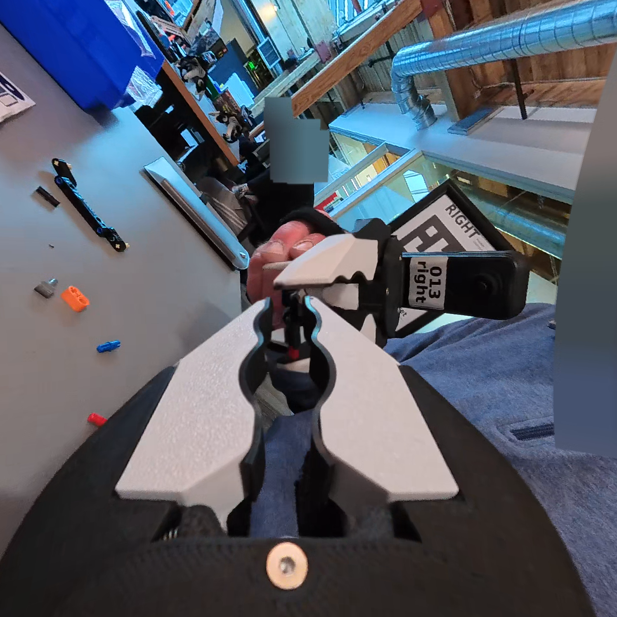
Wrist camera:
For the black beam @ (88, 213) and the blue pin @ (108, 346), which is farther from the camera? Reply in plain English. Between the black beam @ (88, 213) and the blue pin @ (108, 346), the object deeper in the scene is the black beam.
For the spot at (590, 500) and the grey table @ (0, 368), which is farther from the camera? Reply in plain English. Between the spot at (590, 500) and the grey table @ (0, 368), the object deeper in the scene is the spot at (590, 500).
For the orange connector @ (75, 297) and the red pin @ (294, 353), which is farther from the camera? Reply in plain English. Between the orange connector @ (75, 297) and the red pin @ (294, 353), the object deeper in the scene is the orange connector.
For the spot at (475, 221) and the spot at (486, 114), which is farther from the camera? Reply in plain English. Between the spot at (475, 221) and the spot at (486, 114), the object deeper in the scene is the spot at (486, 114).
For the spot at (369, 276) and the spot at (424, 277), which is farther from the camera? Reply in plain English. Between the spot at (369, 276) and the spot at (424, 277), the object deeper in the scene is the spot at (424, 277).
